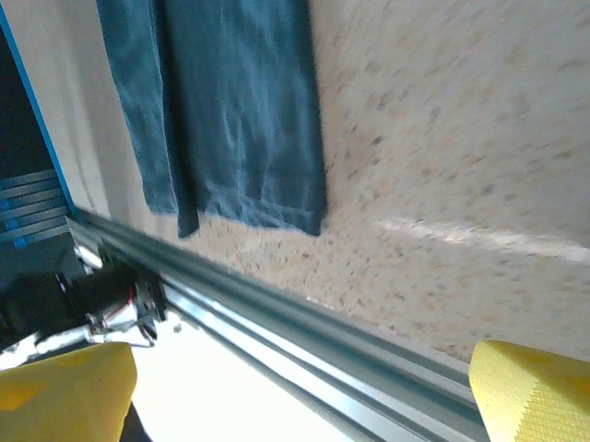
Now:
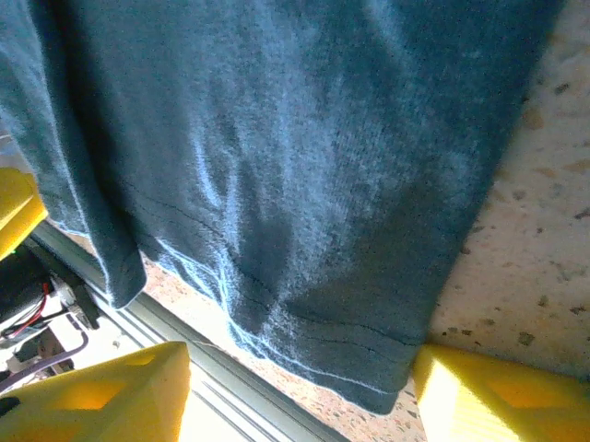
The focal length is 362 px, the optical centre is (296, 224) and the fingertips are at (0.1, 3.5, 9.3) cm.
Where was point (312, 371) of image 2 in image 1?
[281, 208]
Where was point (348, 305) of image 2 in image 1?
[290, 161]
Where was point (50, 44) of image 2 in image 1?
[164, 85]
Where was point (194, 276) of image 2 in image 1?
[225, 207]
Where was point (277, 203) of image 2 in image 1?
[257, 126]
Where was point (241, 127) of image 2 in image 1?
[240, 97]
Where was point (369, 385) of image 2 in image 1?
[302, 209]
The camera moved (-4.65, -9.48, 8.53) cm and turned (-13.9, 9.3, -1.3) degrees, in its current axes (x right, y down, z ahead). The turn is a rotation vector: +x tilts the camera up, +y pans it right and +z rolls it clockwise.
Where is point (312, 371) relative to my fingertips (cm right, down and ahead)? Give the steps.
Match in image 1: (281, 208)
Lens distortion: small
Without the rotation = (281, 208) rotated by (13.9, -9.3, 1.3) degrees = (220, 115)
Shift in y = 115 - 371 = -256 px
Pixels from centre = 115 - 224 = -109 px
Depth = (focal length * move down - pixels from centre * move ahead) / shift = (362 * (-9.48) - (-109) * 8.53) / (-256) = (-3431.76 - (-929.77)) / (-256) = -2501.99 / (-256) = 9.8 cm
Right of the camera = (x - centre x) * depth / focal length = (312 - 296) * 9.8 / 362 = 0.4 cm
Down from the camera = (y - centre y) * depth / focal length = (371 - 224) * 9.8 / 362 = 4.0 cm
From the fingertips = (right, down, depth) - fingertips = (0.4, 4.0, 9.8) - (0.1, 3.5, 9.3) = (0.3, 0.5, 0.5) cm
Would the fingertips close on that exact spot? yes
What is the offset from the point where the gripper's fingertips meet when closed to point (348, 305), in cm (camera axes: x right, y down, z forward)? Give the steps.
Match in image 1: (290, 161)
Lens distortion: small
Without the rotation = (290, 161) rotated by (13.9, -9.3, 1.3) degrees = (230, 62)
Shift in y = 62 - 305 = -243 px
Pixels from centre = 62 - 224 = -162 px
Depth = (focal length * move down - pixels from centre * move ahead) / shift = (362 * (-9.48) - (-162) * 8.53) / (-243) = (-3431.76 - (-1381.86)) / (-243) = -2049.9 / (-243) = 8.4 cm
Right of the camera = (x - centre x) * depth / focal length = (348 - 296) * 8.4 / 362 = 1.2 cm
Down from the camera = (y - centre y) * depth / focal length = (305 - 224) * 8.4 / 362 = 1.9 cm
From the fingertips = (right, down, depth) - fingertips = (1.2, 1.9, 8.4) - (0.1, 3.5, 9.3) = (1.1, -1.6, -0.9) cm
Would the fingertips close on that exact spot? maybe
